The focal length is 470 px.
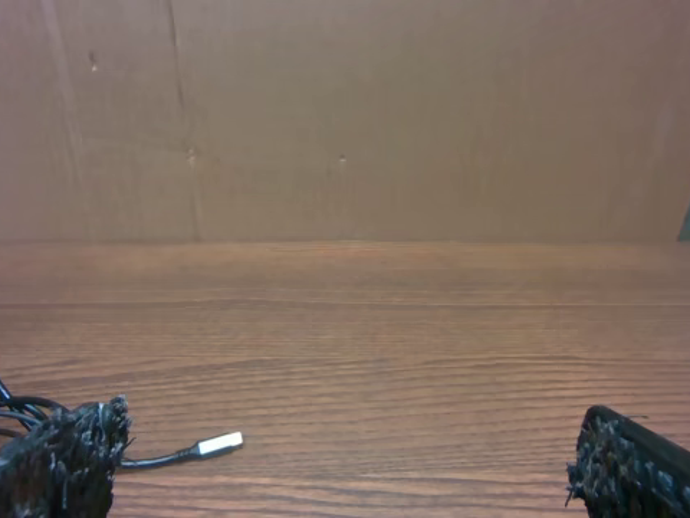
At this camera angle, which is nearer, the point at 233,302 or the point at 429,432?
the point at 429,432

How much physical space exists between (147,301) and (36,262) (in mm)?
194

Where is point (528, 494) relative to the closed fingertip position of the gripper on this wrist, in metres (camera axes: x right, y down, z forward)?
(0.112, 0.111, 0.189)

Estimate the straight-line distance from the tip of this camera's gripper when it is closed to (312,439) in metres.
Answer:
0.249

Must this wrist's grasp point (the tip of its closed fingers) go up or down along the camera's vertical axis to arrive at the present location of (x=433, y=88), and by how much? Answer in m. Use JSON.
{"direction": "up", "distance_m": 0.239}

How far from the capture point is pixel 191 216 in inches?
24.52

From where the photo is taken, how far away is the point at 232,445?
31.5 centimetres

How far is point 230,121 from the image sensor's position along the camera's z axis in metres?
0.572

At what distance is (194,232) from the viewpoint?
633 millimetres

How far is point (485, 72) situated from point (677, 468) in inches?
21.83

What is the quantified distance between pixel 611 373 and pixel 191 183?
0.513 m

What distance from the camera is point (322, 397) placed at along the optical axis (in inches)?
14.27

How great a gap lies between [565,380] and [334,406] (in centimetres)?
19.2

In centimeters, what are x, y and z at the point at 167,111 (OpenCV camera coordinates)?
(-21.5, -17.9, 56.7)

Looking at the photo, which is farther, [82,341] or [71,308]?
[71,308]

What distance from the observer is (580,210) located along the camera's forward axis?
0.620 meters

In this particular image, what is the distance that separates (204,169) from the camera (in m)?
0.597

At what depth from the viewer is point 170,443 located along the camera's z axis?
0.322m

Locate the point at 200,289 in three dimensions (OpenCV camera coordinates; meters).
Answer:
(-0.158, 0.034, 0.516)

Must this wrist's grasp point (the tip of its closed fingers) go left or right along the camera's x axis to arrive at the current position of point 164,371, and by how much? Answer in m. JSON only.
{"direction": "left", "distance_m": 0.151}

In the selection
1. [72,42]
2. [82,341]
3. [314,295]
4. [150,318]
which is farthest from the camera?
[72,42]

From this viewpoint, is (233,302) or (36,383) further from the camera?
(233,302)

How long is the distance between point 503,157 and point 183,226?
43.0cm

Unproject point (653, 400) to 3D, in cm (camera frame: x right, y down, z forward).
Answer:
(24.2, 11.1, 35.8)

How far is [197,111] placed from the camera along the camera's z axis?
1.859 feet

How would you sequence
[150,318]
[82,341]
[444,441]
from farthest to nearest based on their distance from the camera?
[150,318]
[82,341]
[444,441]

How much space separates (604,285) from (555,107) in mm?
223
